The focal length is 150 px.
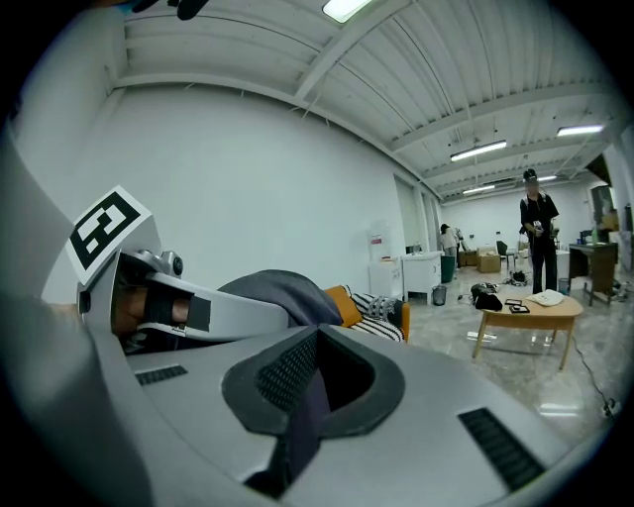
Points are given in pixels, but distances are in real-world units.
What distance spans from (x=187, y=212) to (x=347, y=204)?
157.7 centimetres

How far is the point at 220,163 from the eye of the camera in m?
0.978

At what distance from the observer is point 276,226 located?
1.228m

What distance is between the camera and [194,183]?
868 millimetres

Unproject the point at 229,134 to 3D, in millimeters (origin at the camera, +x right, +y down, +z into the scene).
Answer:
(-798, -1057, 1007)

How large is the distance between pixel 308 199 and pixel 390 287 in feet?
4.303

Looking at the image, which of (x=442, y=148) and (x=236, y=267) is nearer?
(x=236, y=267)

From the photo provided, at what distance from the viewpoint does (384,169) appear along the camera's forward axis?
95.20 inches

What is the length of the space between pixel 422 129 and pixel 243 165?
8.953 feet

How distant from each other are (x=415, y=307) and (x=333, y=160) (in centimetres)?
247.7

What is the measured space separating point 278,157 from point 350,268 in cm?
138.1

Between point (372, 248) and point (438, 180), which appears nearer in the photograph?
point (372, 248)

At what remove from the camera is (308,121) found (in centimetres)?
151.3

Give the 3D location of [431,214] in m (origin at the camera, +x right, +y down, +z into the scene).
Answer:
(3.434, -1.171, 3.875)

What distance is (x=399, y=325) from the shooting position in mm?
1056

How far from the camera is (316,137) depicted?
1561 millimetres

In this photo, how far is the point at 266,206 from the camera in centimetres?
119.0

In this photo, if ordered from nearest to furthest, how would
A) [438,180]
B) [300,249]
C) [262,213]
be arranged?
[262,213]
[300,249]
[438,180]

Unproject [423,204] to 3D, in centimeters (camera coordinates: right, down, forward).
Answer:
(313.3, -144.6, 384.6)

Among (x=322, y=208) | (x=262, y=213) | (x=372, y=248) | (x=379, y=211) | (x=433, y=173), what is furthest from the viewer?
(x=433, y=173)

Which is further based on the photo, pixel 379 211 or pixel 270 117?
pixel 379 211

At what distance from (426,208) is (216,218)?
515.7 centimetres

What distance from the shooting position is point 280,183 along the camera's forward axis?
1.273 m
